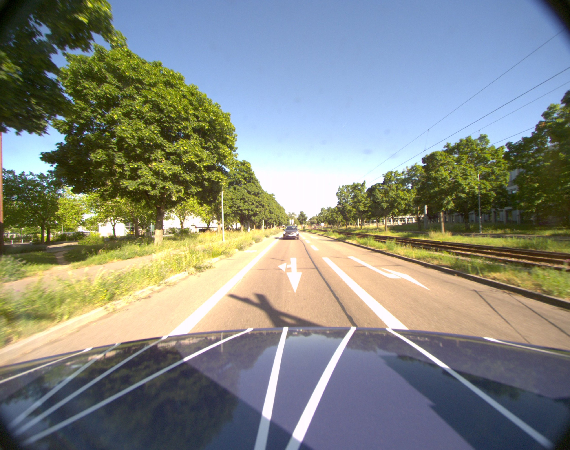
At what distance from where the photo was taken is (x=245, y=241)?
15.2m

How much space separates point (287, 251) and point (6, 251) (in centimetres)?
2244

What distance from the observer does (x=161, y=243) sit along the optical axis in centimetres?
1285

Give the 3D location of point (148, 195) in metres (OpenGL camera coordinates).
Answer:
(-8.45, 1.97, -12.28)

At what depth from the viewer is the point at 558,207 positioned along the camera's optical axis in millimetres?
24252

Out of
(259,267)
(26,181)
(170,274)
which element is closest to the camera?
(170,274)

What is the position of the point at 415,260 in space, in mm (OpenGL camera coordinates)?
(5245, -1367, -8116)

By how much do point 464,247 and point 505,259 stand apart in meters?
4.52

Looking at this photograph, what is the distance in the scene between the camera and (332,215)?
215 ft

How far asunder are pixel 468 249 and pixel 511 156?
19266 mm

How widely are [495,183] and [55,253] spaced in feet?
171

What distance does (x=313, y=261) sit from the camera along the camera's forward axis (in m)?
9.04

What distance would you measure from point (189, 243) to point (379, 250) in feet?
41.1

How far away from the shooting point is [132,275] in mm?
5555

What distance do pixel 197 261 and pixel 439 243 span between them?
689 inches

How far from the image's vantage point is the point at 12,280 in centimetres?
543

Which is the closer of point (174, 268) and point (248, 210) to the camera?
point (174, 268)

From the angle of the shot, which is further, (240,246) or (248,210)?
(248,210)

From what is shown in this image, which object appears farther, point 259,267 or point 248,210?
point 248,210

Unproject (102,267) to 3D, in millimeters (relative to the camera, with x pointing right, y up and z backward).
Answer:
(-7130, -1580, -7779)

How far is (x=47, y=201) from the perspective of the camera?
93.9ft

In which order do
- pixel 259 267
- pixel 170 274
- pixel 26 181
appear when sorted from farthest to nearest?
pixel 26 181
pixel 259 267
pixel 170 274

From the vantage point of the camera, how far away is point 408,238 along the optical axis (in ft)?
71.5
